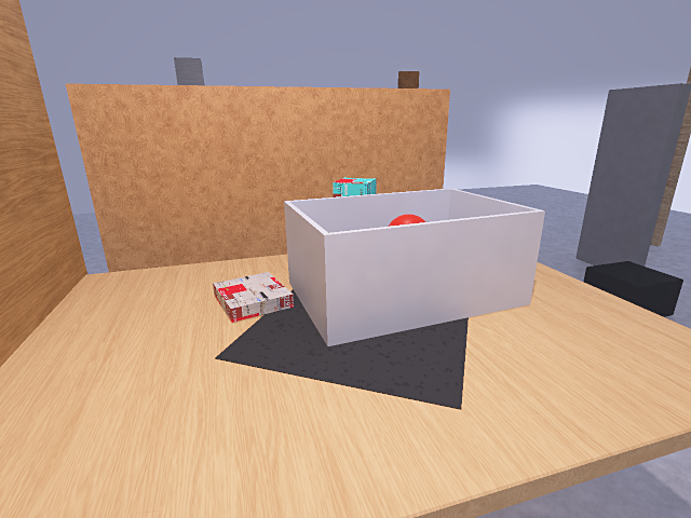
Question: What's the spatial distance between the surface at (143, 202) and the box at (252, 296)?
Answer: 57.6 cm

Question: What's the spatial distance between the surface at (533, 328) and the surface at (263, 278)?
Answer: 48.2 cm

Question: What's the spatial distance between the surface at (8, 145) and the surface at (283, 515)?
Answer: 68.4 cm

